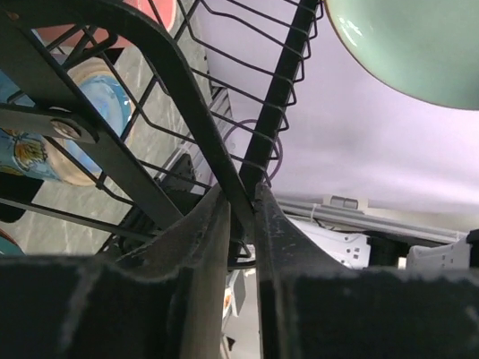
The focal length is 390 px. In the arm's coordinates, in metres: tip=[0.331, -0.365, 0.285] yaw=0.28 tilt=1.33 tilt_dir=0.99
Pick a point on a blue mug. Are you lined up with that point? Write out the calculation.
Blue mug: at (15, 152)
Where the gripper would land if lowered straight down: left of the image
Offset right in the image ≈ 0.037 m
Offset up in the image ≈ -0.004 m
Image right, in the arm's axes = (cos(yaw), sin(yaw)) = (cos(0.28), sin(0.28)) = (0.961, 0.276)
Image up, in the arm's axes = (-sin(yaw), cos(yaw)) = (-0.276, 0.961)
Move = offset right × image right + offset up × image up = 0.037 × (0.961, 0.276) + (-0.004) × (-0.276, 0.961) = (0.037, 0.006) m
Target = tip + move = (0.331, -0.365) + (0.037, 0.006) = (0.368, -0.359) m
Distance to move = √(0.037² + 0.006²) = 0.037 m
Lined up (within 0.02 m)? 0.037 ≥ 0.02, so no
